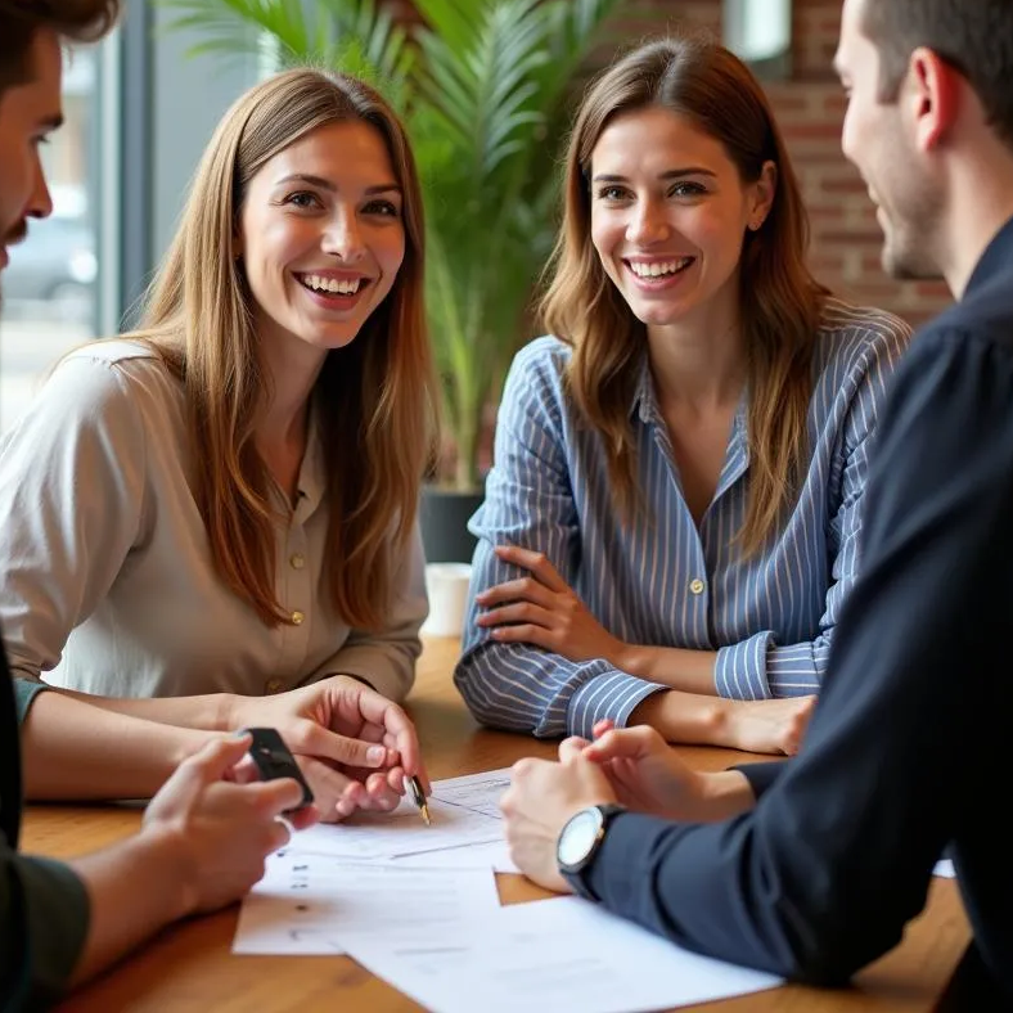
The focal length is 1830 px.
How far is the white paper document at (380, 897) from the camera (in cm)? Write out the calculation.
Edge pixels: (241, 904), (498, 904)
Actual span ≈ 21.6 cm
Span in pixels = 498 - 241 = 257 px
Depth = focal length · actual span / span in pixels = 1830 · 21.6 / 257 = 153.8 cm
